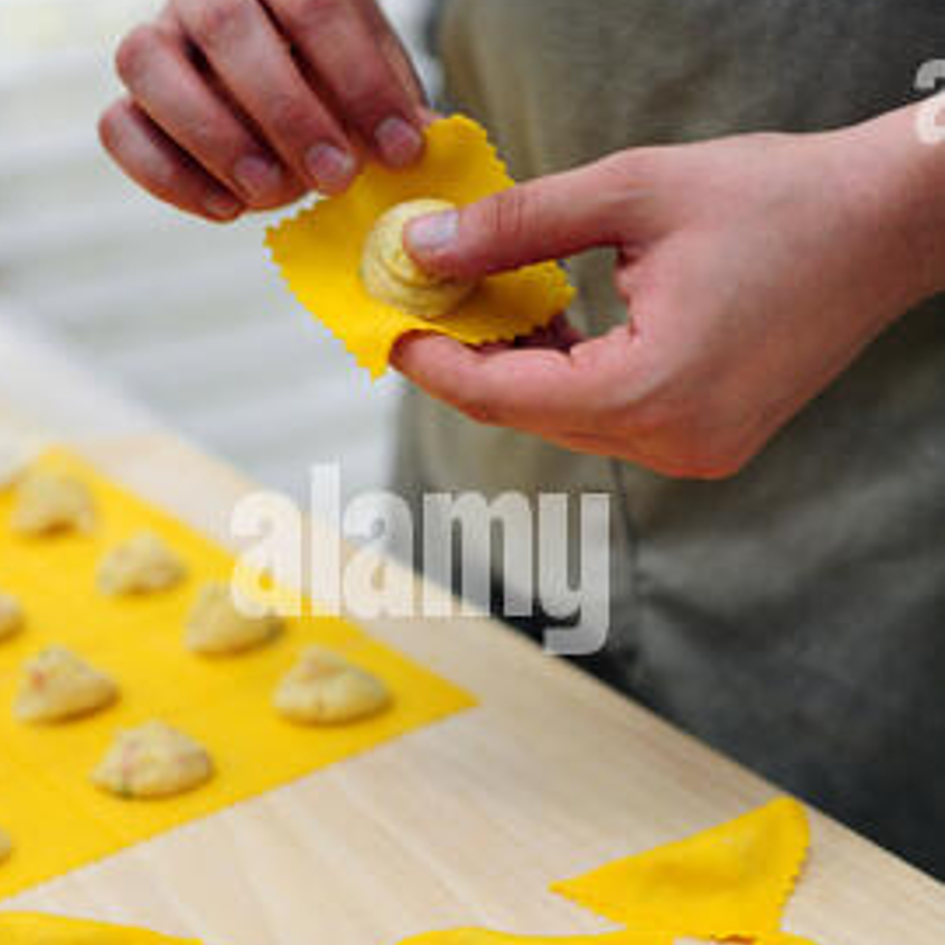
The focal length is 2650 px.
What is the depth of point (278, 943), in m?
0.684
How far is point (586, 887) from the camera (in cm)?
70.0
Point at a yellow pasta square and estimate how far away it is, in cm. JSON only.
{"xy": [355, 218], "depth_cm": 75.5}
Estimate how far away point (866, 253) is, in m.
0.653
